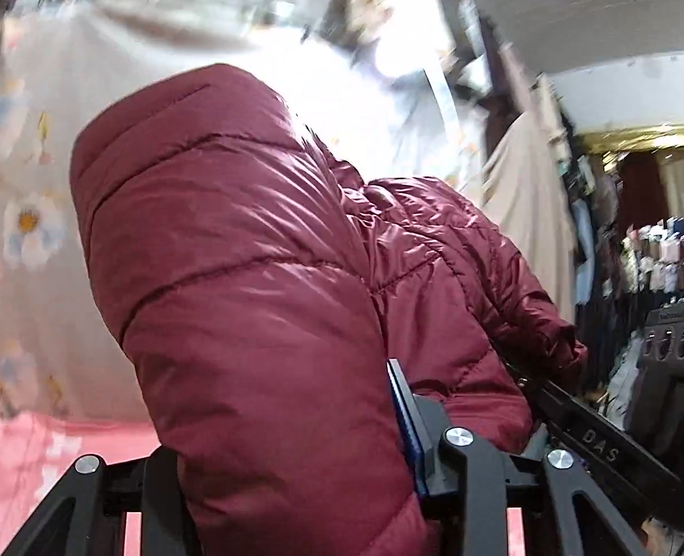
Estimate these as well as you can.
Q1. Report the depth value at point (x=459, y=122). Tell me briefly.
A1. 1.23 metres.

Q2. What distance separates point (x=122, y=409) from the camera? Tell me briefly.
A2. Point (x=122, y=409) sits about 0.73 metres away.

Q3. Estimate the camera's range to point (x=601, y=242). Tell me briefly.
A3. It's about 2.19 metres away.

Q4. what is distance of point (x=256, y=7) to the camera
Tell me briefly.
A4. It's about 0.77 metres away.

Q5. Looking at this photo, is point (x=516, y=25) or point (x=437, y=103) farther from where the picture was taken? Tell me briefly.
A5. Point (x=516, y=25) lies farther out.

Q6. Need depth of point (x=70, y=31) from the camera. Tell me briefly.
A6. 0.46 metres.

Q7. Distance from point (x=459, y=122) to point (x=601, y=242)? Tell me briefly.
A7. roughly 1.87 metres

